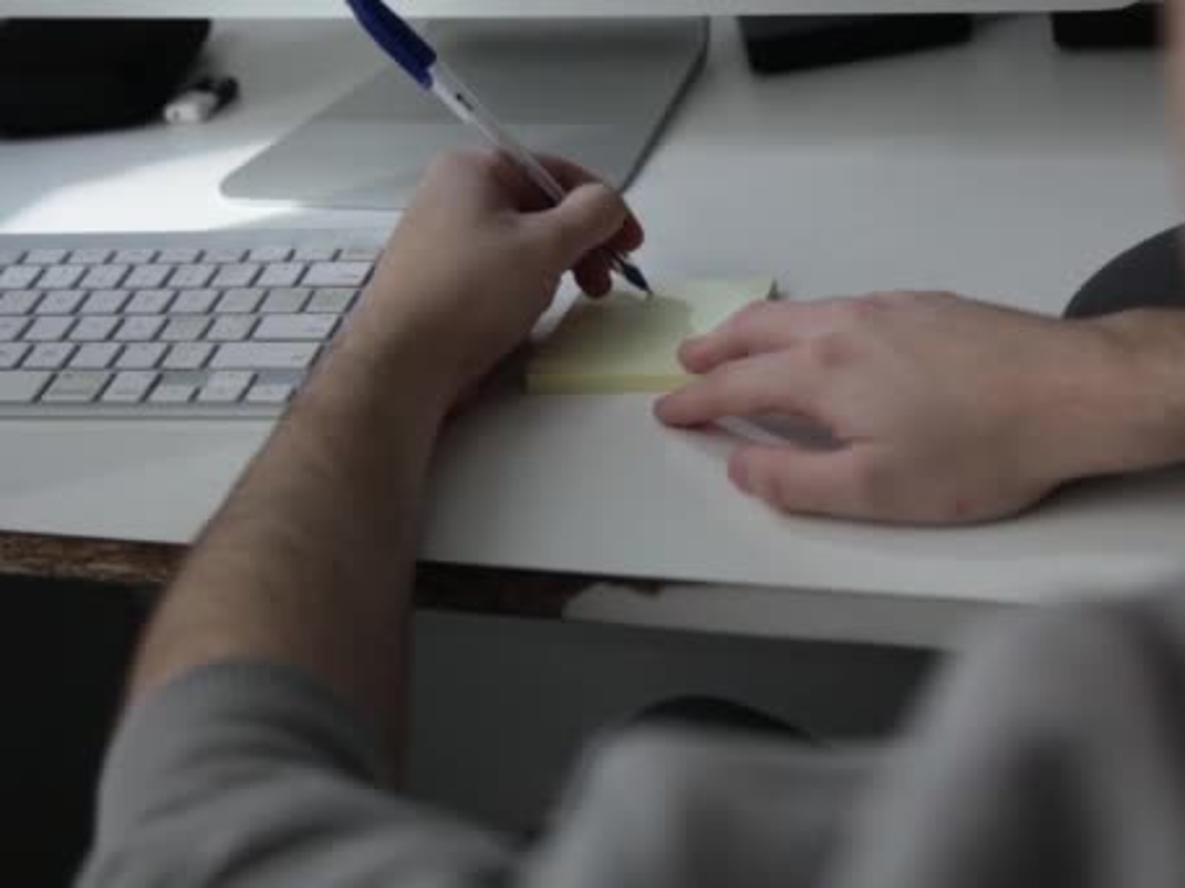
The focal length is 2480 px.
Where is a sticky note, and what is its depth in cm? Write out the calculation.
Pixel: (635, 338)
Edge pixels: (528, 380), (773, 284)
Apparent size = √((773 - 528)² + (380 - 284)²) = 263 px
True size ≈ 8.8 cm
Depth = focal length · true size / apparent size = 2480 · 8.8 / 263 = 83.0 cm
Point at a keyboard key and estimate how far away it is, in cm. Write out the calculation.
Pixel: (263, 357)
Edge pixels: (214, 357), (315, 354)
Apparent size = √((315 - 214)² + (357 - 354)²) = 101 px
True size ≈ 3.4 cm
Depth = focal length · true size / apparent size = 2480 · 3.4 / 101 = 83.5 cm
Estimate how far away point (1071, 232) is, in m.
0.891
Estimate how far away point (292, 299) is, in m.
0.849
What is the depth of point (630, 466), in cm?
76.5
